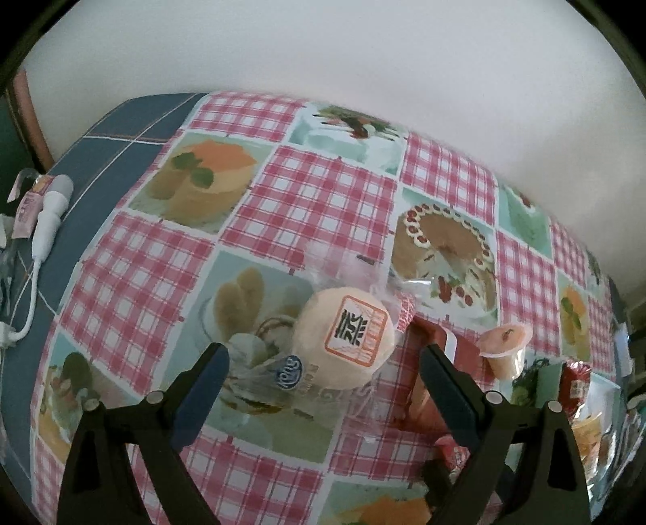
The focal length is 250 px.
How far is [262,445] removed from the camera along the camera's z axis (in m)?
0.121

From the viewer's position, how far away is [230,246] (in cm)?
17.4

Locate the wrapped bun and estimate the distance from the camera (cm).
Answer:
(343, 337), 11.1 cm

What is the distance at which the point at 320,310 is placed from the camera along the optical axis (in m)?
0.116

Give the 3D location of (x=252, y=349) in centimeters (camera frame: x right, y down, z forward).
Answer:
(-4.3, 4.4, 14.6)

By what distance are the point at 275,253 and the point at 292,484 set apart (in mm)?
157

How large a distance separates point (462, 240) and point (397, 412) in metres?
0.165

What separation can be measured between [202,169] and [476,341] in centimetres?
28.9

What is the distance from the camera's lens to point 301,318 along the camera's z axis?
12.0 centimetres

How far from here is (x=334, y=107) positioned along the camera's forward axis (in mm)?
241

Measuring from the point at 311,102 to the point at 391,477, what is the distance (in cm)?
36.1

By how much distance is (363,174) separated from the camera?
0.219m

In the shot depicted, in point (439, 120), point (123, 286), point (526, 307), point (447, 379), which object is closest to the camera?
point (447, 379)

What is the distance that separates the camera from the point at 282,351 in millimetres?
148

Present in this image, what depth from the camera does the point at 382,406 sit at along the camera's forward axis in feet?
0.463

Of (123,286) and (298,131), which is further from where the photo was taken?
(298,131)

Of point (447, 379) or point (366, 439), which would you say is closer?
point (447, 379)

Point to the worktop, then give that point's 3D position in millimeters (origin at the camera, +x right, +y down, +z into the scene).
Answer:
(306, 194), at (-13, -72, 204)

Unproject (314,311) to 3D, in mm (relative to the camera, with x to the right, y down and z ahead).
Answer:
(-3, 16, 117)
